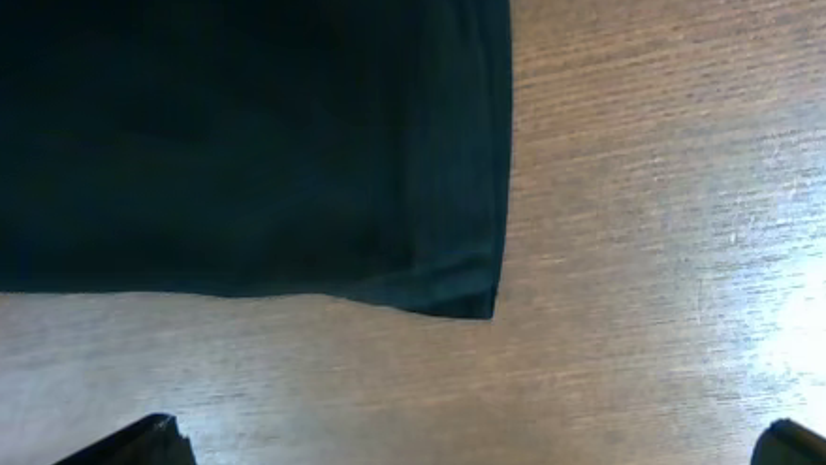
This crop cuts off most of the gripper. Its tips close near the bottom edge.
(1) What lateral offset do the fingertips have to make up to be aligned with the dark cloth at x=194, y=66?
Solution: 9.0 centimetres to the left
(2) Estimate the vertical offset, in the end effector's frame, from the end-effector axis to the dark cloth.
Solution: 3.6 centimetres up
